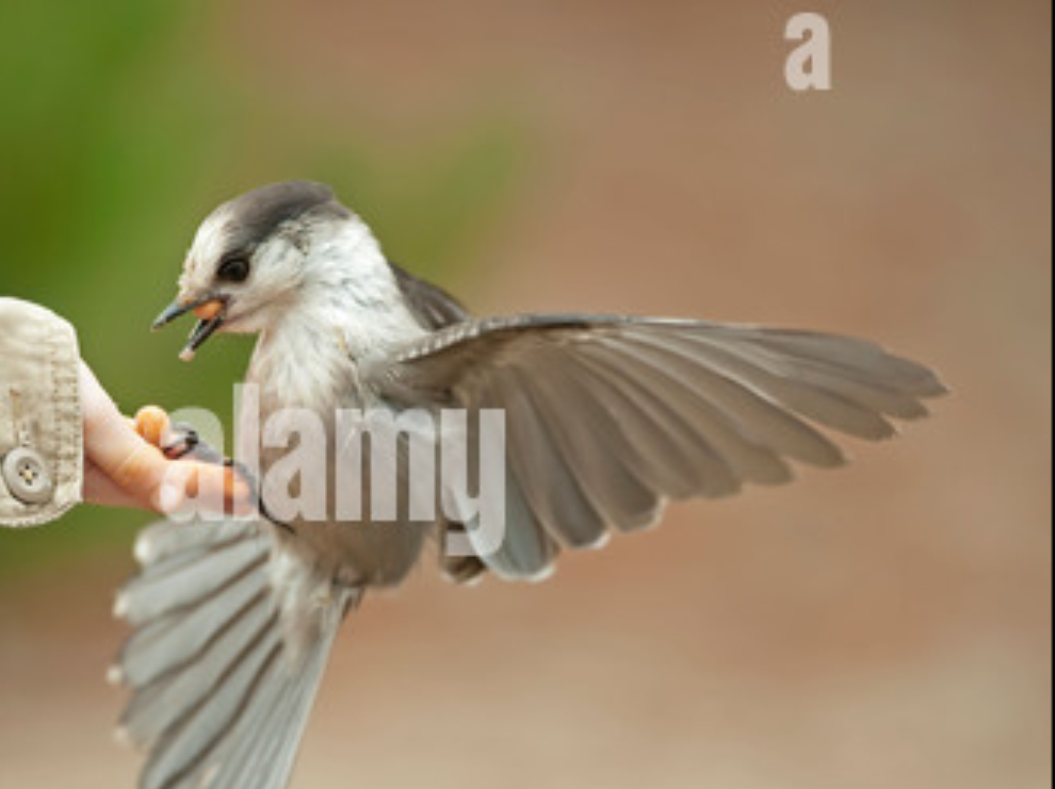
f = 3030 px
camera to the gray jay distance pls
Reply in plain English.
Relative to the camera, the gray jay sits at a depth of 81.1 cm.
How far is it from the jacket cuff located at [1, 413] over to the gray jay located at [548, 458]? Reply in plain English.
In the real scene, the jacket cuff located at [1, 413] and the gray jay located at [548, 458] are separated by 15.8 cm, point to point.
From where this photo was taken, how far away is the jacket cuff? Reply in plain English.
The z-distance from the camera to the jacket cuff is 73.4 cm.
